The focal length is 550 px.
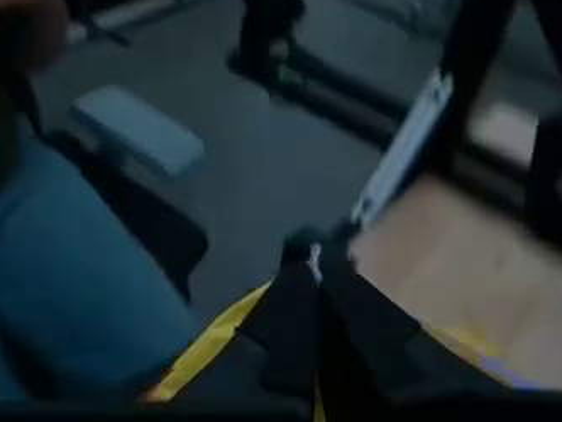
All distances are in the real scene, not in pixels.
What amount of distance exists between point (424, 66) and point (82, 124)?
1.950 m

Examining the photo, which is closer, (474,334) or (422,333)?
(422,333)

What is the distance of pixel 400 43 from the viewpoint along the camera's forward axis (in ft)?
8.796

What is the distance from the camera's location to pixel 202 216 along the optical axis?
1.746 meters

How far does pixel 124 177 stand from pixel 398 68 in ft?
6.092

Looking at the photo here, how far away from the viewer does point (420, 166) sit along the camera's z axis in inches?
21.92

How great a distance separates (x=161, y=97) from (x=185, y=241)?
1488 mm

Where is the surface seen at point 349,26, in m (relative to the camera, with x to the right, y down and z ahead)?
(0.344, -0.935, 2.776)

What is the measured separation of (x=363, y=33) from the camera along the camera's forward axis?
2741mm

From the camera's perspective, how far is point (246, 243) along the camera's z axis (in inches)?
66.21

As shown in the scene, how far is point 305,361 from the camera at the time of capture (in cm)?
6.8

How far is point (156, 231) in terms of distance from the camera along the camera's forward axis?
858 millimetres

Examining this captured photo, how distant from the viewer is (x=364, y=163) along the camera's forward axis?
2.014m

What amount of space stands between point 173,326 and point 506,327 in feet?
1.373

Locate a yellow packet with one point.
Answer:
(207,343)

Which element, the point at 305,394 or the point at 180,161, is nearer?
the point at 305,394

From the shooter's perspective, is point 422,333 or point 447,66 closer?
point 422,333

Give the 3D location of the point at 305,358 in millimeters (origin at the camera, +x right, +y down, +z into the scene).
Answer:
(3, 18, 68)
